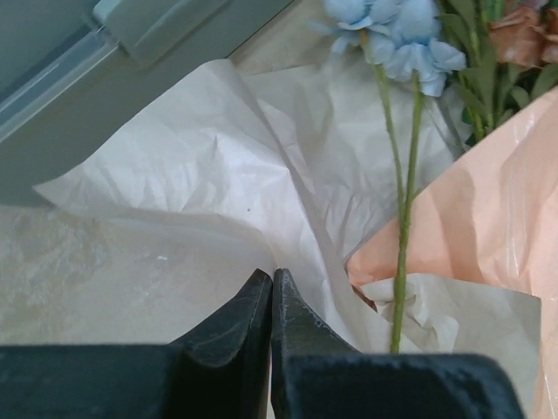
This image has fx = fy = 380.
Looking through the camera, pixel (237, 167) is about 169 mm away.
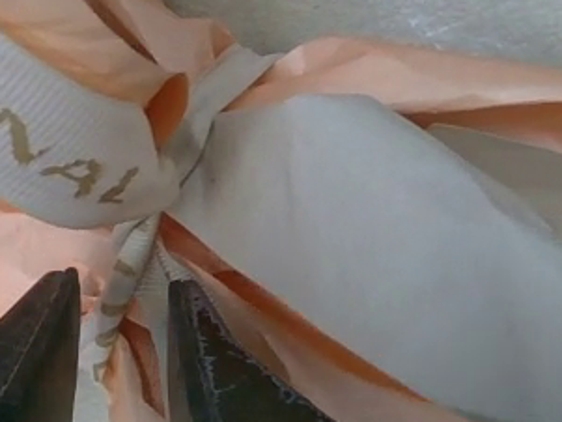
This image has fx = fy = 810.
Looking through the camera, pixel (475, 370) is about 88 mm away.
